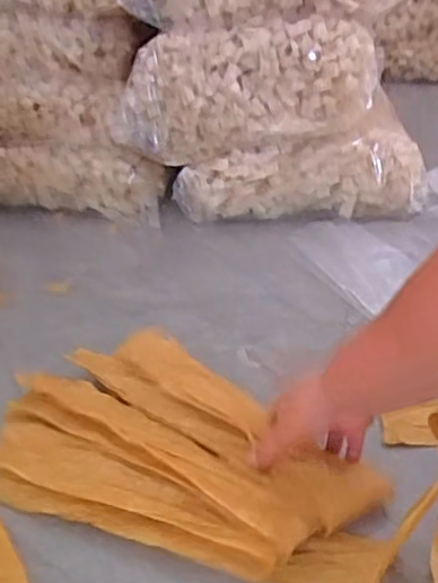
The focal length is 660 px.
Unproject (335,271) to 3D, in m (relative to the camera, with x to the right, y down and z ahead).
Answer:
(0.158, -0.024, 0.928)

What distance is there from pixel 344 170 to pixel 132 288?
0.361 m

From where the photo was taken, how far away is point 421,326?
16.04 inches

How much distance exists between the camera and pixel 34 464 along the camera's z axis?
632mm

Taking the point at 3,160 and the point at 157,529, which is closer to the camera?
the point at 157,529

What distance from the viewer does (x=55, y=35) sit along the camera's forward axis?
1069mm

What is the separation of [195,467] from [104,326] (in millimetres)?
328

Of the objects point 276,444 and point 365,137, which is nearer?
point 276,444

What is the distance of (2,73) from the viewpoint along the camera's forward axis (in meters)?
1.096

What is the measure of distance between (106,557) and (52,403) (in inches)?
7.39

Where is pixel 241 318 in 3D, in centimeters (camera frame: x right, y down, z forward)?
(2.8, 3.9, 88.5)

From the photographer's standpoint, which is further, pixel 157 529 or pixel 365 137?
pixel 365 137

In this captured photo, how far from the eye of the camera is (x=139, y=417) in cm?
66.5

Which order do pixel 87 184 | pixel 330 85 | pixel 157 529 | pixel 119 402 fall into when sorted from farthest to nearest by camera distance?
pixel 87 184
pixel 330 85
pixel 119 402
pixel 157 529

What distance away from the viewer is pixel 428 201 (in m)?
1.072

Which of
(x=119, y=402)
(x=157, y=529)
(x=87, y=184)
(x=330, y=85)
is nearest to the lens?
(x=157, y=529)

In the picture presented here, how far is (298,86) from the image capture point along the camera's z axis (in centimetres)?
96.7

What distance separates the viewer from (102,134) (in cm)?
108.8

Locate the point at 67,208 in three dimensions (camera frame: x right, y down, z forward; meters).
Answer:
(-0.258, -0.137, 1.122)

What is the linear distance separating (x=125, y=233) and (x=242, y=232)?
0.192 metres

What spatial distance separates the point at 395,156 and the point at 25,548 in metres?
0.770

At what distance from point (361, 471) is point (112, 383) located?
0.282m

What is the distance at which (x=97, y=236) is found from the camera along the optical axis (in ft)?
3.586
